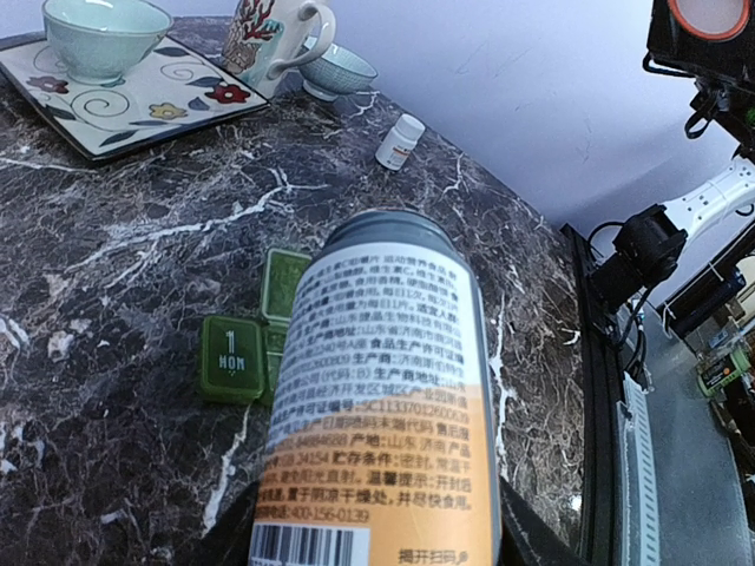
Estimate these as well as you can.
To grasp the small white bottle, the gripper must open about 3 centimeters.
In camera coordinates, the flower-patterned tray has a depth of 31 centimeters.
